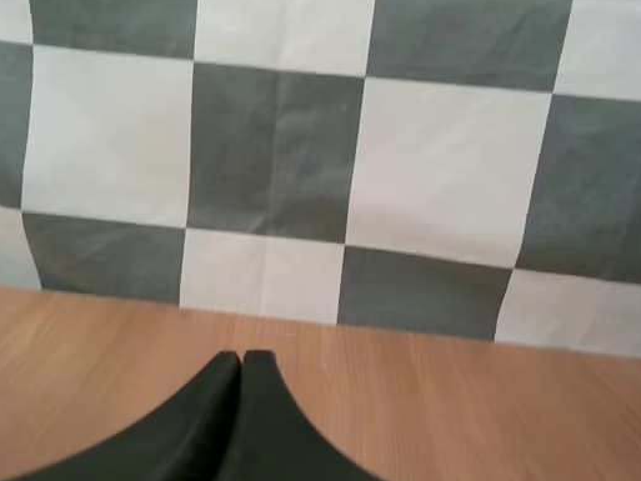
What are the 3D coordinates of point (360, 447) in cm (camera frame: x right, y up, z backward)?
(2.8, -14.5, -34.0)

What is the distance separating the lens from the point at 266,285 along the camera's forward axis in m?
0.480

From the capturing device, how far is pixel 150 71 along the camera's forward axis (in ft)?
1.429

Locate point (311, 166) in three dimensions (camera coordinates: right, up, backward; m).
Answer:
(-0.009, 0.069, -0.452)

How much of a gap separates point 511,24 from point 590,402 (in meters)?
0.323

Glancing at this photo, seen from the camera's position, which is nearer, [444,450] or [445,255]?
[444,450]

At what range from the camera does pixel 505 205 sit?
17.32 inches

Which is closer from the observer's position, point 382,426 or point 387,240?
point 382,426

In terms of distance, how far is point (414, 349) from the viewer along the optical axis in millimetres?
459

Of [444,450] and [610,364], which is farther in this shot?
[610,364]

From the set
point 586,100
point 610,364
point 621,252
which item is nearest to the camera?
point 586,100

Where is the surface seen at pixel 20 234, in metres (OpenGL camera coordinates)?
(-0.301, 0.006, -0.470)

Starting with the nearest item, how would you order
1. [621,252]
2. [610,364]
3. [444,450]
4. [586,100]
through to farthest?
[444,450] < [586,100] < [621,252] < [610,364]

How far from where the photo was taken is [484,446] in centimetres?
35.6

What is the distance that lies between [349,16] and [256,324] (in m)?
0.290

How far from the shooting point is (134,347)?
1.335 ft

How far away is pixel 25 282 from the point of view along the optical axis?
0.485 metres

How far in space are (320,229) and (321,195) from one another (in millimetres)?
33

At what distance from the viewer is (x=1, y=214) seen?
1.533 feet

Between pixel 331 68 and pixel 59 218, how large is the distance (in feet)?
0.982

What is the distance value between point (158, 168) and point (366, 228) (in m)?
0.208

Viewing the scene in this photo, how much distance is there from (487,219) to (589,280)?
0.111 meters

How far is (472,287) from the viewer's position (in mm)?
469
